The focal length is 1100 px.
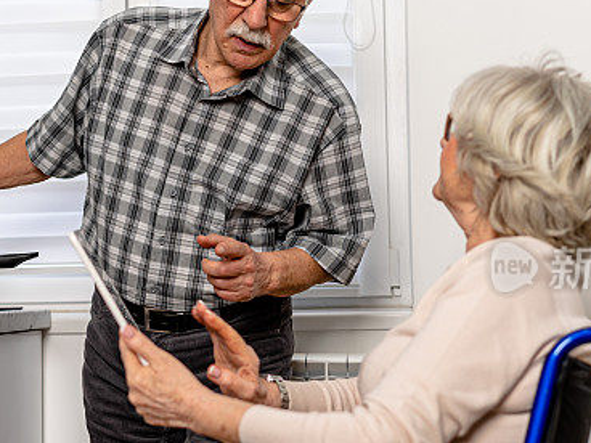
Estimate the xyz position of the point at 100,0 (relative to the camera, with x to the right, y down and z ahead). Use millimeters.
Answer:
(-460, -521, 2592)

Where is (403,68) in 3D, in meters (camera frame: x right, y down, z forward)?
(0.24, -0.34, 2.51)

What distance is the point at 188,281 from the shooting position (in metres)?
2.04

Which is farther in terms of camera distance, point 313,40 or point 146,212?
point 313,40

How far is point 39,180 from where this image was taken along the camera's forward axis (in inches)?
87.5

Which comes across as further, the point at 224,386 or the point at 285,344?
the point at 285,344

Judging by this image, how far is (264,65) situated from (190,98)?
0.15m

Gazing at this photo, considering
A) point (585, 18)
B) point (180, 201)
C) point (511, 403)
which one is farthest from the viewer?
point (585, 18)

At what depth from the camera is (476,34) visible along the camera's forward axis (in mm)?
2506

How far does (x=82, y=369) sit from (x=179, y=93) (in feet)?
2.16

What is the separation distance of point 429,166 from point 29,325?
3.17 ft

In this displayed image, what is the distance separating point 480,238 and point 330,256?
0.66 meters

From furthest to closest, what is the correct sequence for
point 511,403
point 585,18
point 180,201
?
point 585,18
point 180,201
point 511,403

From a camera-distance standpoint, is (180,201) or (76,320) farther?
(76,320)

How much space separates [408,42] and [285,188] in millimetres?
626

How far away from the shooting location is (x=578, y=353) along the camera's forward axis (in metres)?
1.29

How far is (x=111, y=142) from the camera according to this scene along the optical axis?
211 centimetres

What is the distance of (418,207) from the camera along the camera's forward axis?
2.49m

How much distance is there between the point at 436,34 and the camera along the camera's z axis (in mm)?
2511

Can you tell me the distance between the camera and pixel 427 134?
2500mm

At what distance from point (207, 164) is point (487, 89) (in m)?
0.82

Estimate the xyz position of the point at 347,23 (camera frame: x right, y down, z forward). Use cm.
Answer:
(12, -45, 253)

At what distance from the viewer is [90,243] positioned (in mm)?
2142
